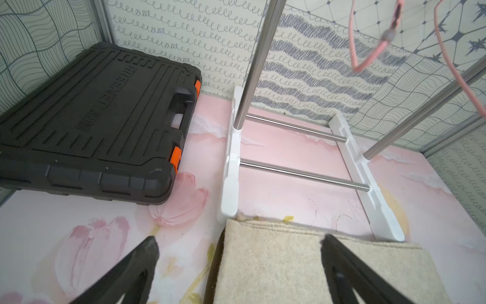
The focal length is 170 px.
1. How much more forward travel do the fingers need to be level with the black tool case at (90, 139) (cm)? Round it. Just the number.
19
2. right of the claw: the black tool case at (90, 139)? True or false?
False
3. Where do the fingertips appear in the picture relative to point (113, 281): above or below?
Above
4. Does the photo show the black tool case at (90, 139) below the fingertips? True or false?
False
